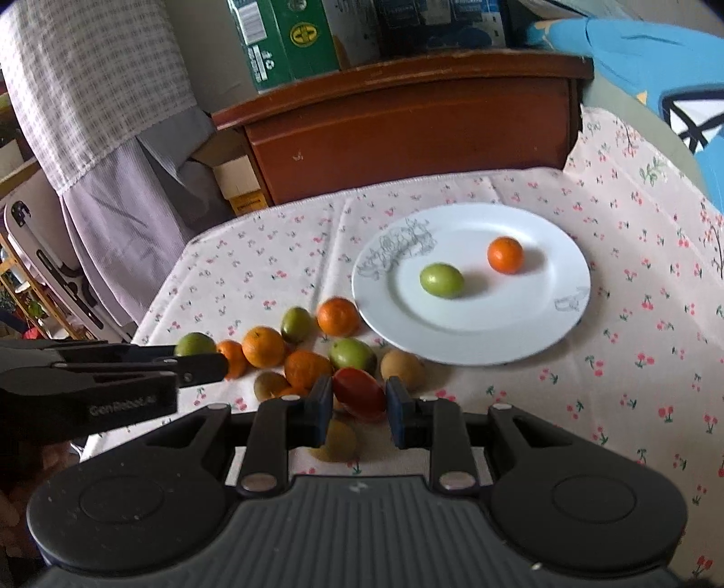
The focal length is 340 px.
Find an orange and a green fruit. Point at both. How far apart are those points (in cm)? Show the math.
Orange: at (262, 346), depth ≈ 25.3 cm
Green fruit: at (441, 280), depth ≈ 25.4 cm
Difference in the image plane ≈ 14.7 cm
Depth difference = 25.4 − 25.3 = 0.1 cm
Distance = √(difference in the image plane² + depth difference²) = √(14.7² + 0.1²) = 14.7 cm
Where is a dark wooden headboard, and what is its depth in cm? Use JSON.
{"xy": [464, 111], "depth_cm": 35.2}
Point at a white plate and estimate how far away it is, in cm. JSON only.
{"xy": [503, 319], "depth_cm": 23.6}
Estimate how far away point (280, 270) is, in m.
0.36
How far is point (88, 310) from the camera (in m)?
0.68
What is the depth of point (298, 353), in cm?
23.1
